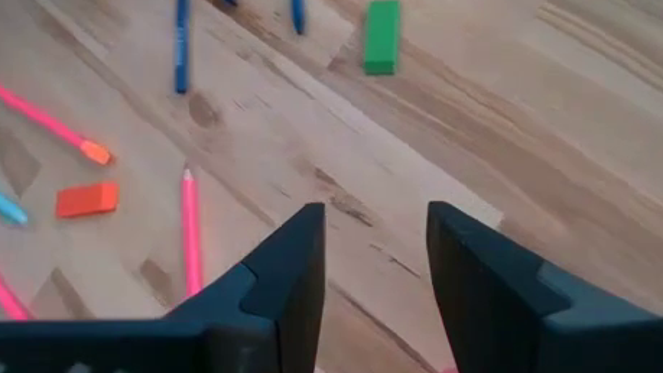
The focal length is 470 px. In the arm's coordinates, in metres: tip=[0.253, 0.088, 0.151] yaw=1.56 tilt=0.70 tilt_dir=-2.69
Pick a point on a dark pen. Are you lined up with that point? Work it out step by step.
Dark pen: at (181, 65)
Where the gripper would land if lowered straight down: (462, 244)
Gap right in the image: about -0.190 m
Gap up in the image: about 0.130 m
Image right, in the arm's axes = (cos(yaw), sin(yaw)) = (cos(1.56), sin(1.56)) = (0.011, 1.000)
Image up, in the arm's axes = (-sin(yaw), cos(yaw)) = (-1.000, 0.011)
Move = gap right * image right + gap up * image up = -0.190 * (0.011, 1.000) + 0.130 * (-1.000, 0.011) = (-0.132, -0.189) m
Target = tip + move = (0.253, 0.088) + (-0.132, -0.189) = (0.121, -0.101) m
Distance to move = sqrt((-0.132)^2 + (-0.189)^2) = 0.231 m
Lined up (within 0.02 m)? 0.231 >= 0.02, so no
